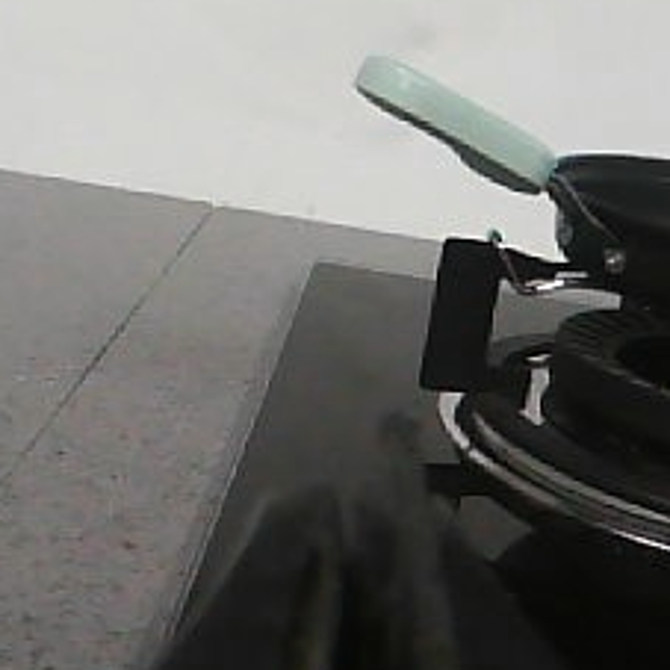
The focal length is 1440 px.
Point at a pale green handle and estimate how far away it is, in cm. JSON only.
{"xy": [488, 143], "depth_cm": 40.1}
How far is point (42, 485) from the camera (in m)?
0.40
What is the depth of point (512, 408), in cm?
45.3
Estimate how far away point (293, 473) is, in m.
0.42
